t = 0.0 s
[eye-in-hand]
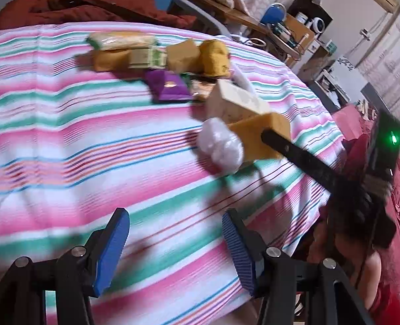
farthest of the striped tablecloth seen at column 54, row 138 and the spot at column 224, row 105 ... spot at column 224, row 105
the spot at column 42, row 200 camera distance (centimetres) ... 13.2
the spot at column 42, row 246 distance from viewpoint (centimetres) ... 11.4
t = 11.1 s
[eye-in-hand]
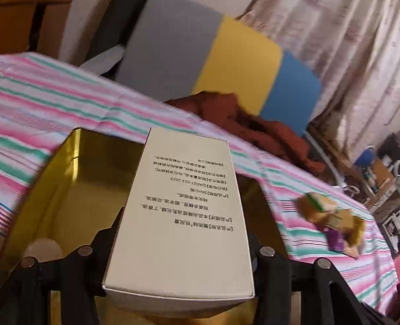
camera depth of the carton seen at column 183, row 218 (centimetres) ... 8.2
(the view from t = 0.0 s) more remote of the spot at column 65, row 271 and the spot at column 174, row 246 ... spot at column 174, row 246
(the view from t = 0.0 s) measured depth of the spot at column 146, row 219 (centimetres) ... 17.1
